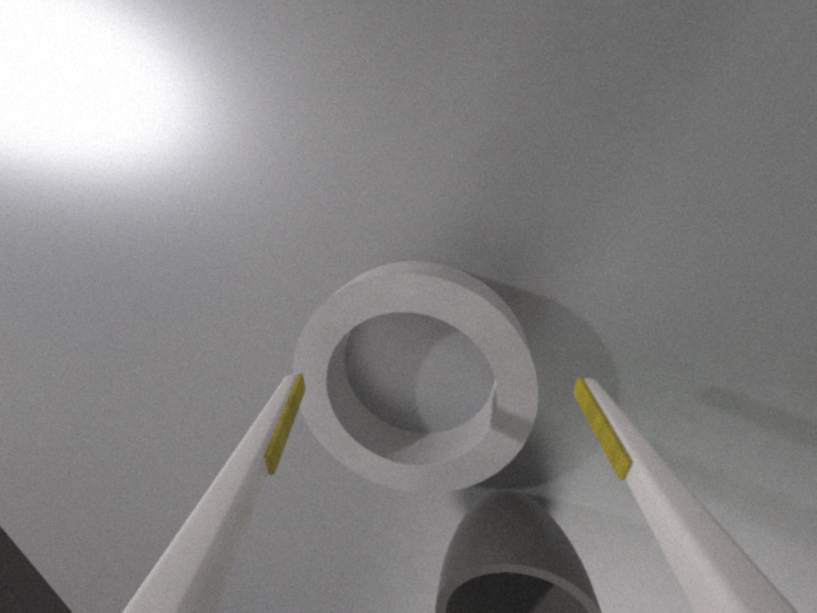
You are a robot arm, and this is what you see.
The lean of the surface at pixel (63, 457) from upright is 90 degrees.
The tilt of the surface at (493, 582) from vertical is 19 degrees.
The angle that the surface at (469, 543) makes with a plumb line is 6 degrees.
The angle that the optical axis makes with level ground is 69 degrees.
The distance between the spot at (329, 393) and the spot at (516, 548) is 10 centimeters.
